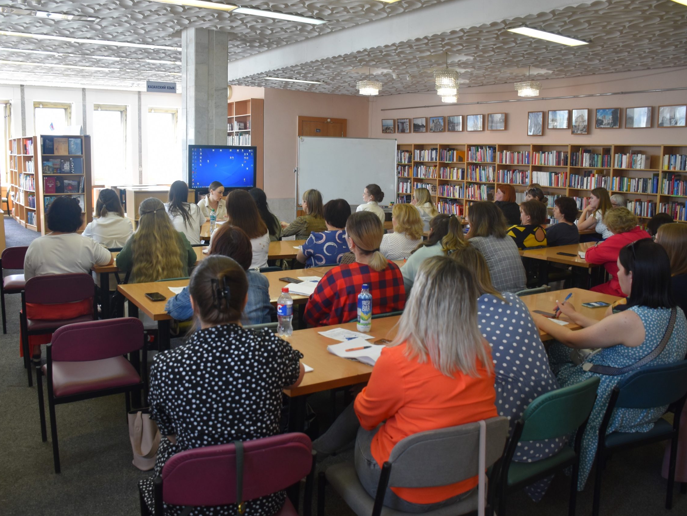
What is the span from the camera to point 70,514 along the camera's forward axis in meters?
2.56

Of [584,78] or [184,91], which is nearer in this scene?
[184,91]

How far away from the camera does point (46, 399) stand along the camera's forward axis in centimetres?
375

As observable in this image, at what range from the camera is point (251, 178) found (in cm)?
801

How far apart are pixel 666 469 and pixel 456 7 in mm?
4915

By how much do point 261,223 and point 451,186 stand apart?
807 cm

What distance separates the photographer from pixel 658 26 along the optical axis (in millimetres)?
6007

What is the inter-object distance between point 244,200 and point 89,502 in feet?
7.21

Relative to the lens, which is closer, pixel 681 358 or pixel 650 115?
pixel 681 358

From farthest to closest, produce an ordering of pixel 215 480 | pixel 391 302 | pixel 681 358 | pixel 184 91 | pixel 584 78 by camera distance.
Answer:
pixel 584 78, pixel 184 91, pixel 391 302, pixel 681 358, pixel 215 480

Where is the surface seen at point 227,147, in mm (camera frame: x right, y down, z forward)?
(-1517, -1443, 7702)

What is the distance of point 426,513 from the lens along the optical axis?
189 cm

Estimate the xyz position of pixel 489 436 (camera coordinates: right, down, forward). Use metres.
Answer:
(0.44, 0.54, 1.80)

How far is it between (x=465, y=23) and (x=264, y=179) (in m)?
6.97

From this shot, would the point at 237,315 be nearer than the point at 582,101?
Yes

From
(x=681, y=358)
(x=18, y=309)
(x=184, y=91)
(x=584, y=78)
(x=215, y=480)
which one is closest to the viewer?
(x=215, y=480)

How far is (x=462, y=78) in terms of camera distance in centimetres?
1013

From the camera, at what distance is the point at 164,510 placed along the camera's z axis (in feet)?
5.64

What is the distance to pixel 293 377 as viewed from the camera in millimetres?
1908

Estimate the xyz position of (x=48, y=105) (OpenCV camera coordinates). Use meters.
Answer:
(-7.74, -4.00, 15.34)

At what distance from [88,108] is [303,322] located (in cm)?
1452

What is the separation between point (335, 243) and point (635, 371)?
2656mm

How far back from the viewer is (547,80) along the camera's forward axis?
9950 millimetres
